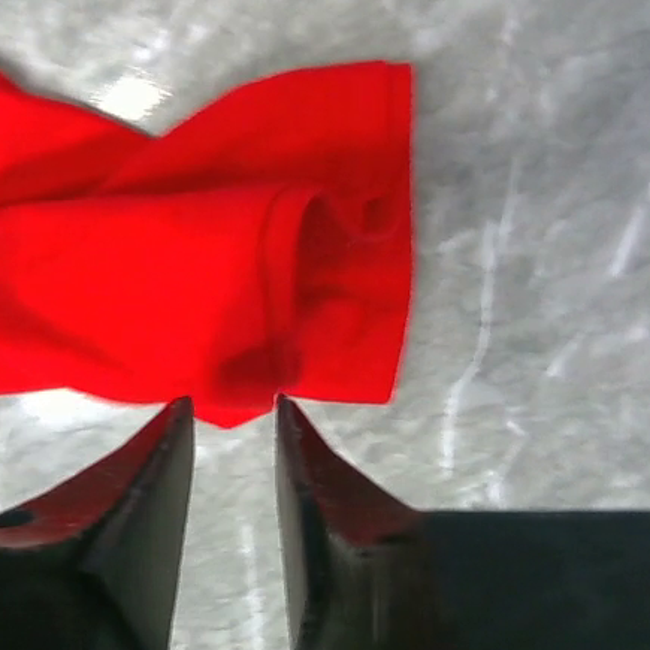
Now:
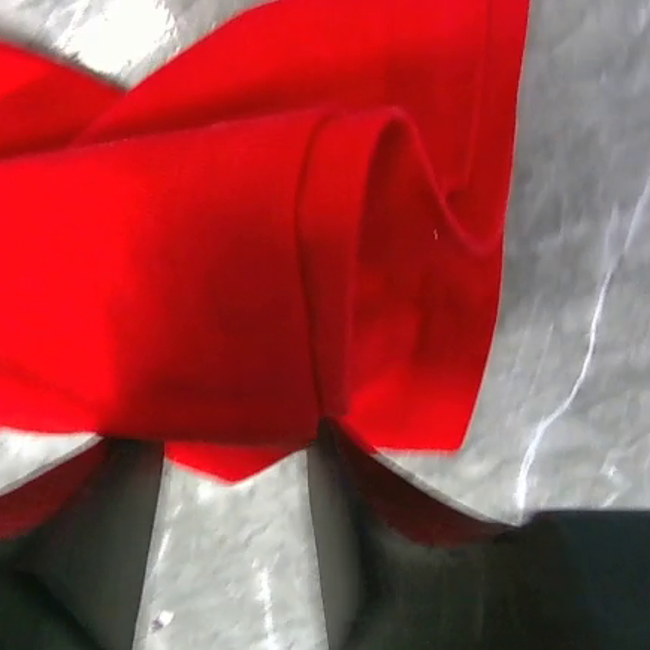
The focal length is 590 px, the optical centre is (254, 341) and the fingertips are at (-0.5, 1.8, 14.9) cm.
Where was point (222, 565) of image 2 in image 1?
[215, 519]
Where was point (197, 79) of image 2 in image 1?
[200, 141]
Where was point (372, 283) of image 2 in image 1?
[317, 280]
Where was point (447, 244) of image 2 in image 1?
[369, 249]
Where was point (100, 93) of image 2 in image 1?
[133, 137]
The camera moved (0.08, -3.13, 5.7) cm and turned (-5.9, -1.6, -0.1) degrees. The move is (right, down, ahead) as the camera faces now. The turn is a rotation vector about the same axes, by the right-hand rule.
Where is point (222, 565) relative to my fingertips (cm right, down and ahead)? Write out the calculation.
In image 1: (215, 519)
Lens distortion: small
With the camera's turn undone = (215, 519) rotated by (5.9, 1.6, 0.1) degrees = (232, 454)
Parallax in y = 454 - 565 = -111 px
Pixels from centre = 454 - 341 = 113 px
Depth = (focal length × move down - pixels from centre × move ahead) / parallax = (590 × (-3.13) - 113 × 5.7) / (-111) = (-1846.7 - 644.1) / (-111) = -2490.8 / (-111) = 22.4 cm
Right of the camera = (x - centre x) × depth / focal length = (222 - 254) × 22.4 / 590 = -1.2 cm
Down from the camera = (y - centre y) × depth / focal length = (565 - 341) × 22.4 / 590 = 8.5 cm
Offset = (right, down, depth) - fingertips = (-1.2, 8.5, 22.4) - (-0.5, 1.8, 14.9) = (-0.7, 6.7, 7.5) cm
Would the fingertips close on that exact spot? no
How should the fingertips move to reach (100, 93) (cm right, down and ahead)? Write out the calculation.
In image 1: (133, 137)
Lens distortion: small
With the camera's turn undone = (133, 137) rotated by (5.9, 1.6, 0.1) degrees = (146, 67)
Parallax in x = 146 - 100 = 46 px
Pixels from centre = 146 - 254 = -108 px
Depth = (focal length × move right - pixels from centre × move ahead) / parallax = (590 × 0.08 - (-108) × 5.7) / 46 = (47.2 - (-615.6)) / 46 = 662.8 / 46 = 14.4 cm
Right of the camera = (x - centre x) × depth / focal length = (100 - 254) × 14.4 / 590 = -3.8 cm
Down from the camera = (y - centre y) × depth / focal length = (93 - 341) × 14.4 / 590 = -6.1 cm
Offset = (right, down, depth) - fingertips = (-3.8, -6.1, 14.4) - (-0.5, 1.8, 14.9) = (-3.3, -7.9, -0.5) cm
Would the fingertips close on that exact spot? no
